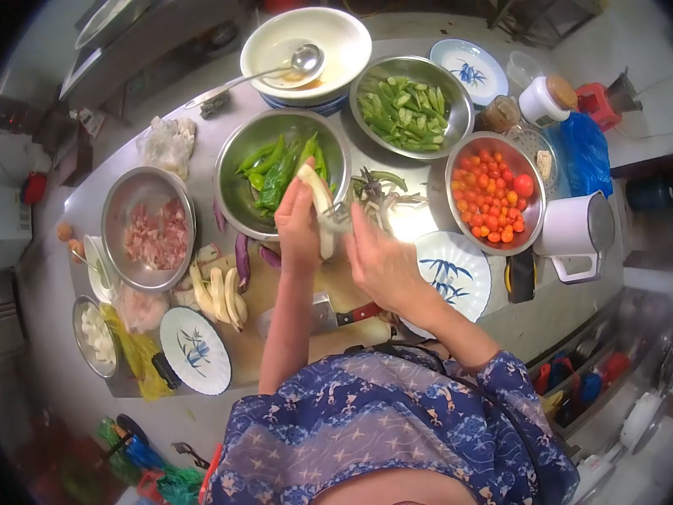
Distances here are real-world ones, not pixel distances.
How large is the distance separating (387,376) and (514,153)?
0.65m

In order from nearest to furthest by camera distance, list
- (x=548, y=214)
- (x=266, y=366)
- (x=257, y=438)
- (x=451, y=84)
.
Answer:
1. (x=257, y=438)
2. (x=266, y=366)
3. (x=548, y=214)
4. (x=451, y=84)

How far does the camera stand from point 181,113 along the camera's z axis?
1.814ft

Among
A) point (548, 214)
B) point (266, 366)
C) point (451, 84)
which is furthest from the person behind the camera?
point (451, 84)

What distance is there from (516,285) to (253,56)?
0.83 metres

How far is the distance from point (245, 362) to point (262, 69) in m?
0.70

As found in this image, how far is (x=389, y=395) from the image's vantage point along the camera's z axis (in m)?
0.25

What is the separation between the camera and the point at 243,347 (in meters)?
0.57

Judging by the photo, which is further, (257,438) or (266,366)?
(266,366)

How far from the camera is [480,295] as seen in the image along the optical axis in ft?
1.70

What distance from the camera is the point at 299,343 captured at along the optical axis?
38.2cm

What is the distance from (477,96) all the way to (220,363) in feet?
3.09

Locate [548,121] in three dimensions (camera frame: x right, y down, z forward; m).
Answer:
(0.581, -0.373, 0.466)

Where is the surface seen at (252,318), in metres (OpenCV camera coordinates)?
(-0.197, 0.152, 0.568)

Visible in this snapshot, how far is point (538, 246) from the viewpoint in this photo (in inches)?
20.44

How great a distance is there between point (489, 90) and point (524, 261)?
0.48 m

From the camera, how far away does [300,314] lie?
0.37 m

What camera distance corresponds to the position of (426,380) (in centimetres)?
27.9

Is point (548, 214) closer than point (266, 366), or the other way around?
point (266, 366)

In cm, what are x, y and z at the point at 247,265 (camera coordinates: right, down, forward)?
(-18.8, 2.7, 52.6)

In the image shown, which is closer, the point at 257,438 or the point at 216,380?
the point at 257,438

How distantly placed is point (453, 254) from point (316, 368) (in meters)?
0.39

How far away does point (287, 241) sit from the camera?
1.130 feet
